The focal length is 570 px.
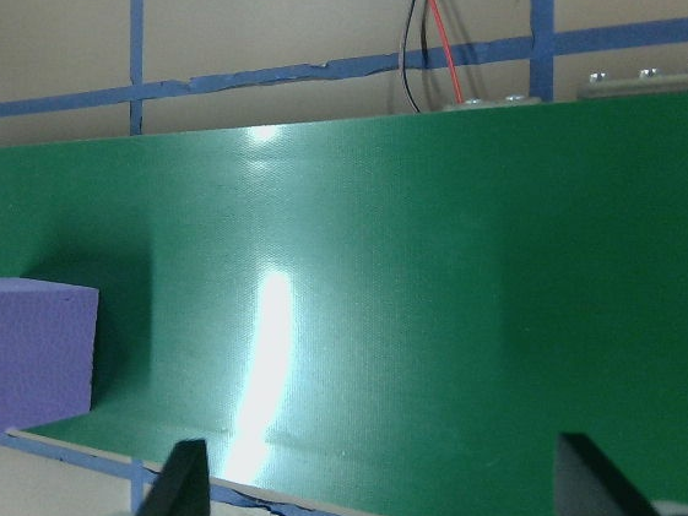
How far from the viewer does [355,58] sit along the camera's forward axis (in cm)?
28.3

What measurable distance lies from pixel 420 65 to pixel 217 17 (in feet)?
0.411

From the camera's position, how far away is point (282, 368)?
0.756ft

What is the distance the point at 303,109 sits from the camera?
29.7cm

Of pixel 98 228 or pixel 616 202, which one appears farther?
pixel 98 228

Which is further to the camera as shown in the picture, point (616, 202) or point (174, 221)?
point (174, 221)

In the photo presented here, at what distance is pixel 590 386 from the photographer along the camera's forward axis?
0.184m

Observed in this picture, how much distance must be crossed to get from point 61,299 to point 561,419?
0.214 m

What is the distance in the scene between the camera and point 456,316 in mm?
201

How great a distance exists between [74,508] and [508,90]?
380mm

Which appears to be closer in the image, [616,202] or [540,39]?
[616,202]

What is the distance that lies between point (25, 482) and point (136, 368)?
8.83 inches

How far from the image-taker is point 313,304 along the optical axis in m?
0.224

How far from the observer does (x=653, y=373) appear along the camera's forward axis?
177 mm

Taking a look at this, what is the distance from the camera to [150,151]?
0.256 metres

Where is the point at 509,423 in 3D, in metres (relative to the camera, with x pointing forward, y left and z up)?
(0.194, -0.056, -0.056)

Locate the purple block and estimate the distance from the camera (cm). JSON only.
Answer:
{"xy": [16, 356], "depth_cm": 24.4}

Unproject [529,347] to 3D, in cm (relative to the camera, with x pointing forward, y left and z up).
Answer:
(19.1, -6.2, -3.0)
